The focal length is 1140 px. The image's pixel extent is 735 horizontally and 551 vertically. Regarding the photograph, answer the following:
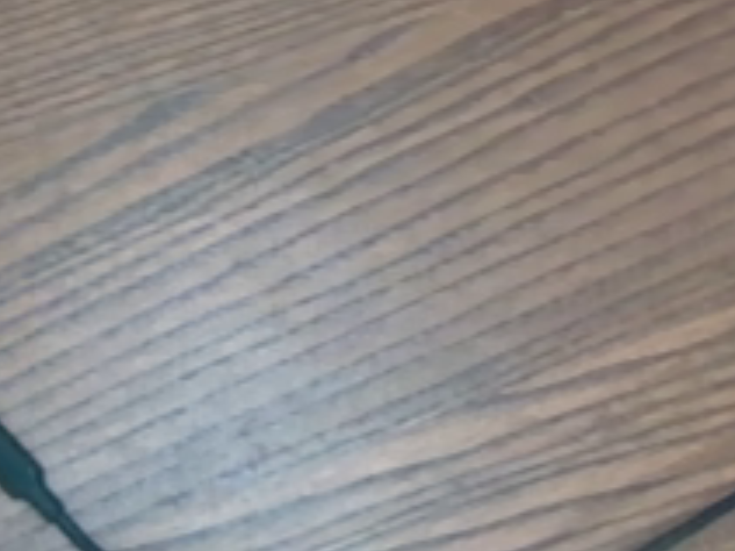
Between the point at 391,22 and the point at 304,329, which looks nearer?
the point at 304,329

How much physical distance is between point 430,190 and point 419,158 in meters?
0.011

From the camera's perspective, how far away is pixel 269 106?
35.6 cm

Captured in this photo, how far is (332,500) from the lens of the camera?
1.060ft

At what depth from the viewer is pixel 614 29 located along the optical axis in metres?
0.384

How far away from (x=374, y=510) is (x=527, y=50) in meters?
0.156

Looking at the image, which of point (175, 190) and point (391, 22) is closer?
point (175, 190)

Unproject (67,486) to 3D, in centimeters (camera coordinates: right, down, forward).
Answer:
(-8.5, 6.0, 31.1)

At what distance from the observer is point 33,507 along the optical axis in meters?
0.308

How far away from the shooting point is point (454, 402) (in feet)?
1.109

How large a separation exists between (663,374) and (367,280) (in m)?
0.094

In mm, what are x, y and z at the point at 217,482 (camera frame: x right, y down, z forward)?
(-43, 60, 319)

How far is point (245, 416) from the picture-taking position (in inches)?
12.84

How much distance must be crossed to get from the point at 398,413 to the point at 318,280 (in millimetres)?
46

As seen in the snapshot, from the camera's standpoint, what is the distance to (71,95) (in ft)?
1.136

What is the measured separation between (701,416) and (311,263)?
4.99 inches

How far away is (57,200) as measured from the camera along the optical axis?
0.336 meters

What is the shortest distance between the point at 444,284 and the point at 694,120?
0.330 ft

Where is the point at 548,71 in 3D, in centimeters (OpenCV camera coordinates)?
(5.6, -6.4, 37.6)

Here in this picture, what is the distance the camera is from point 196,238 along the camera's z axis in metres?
0.340
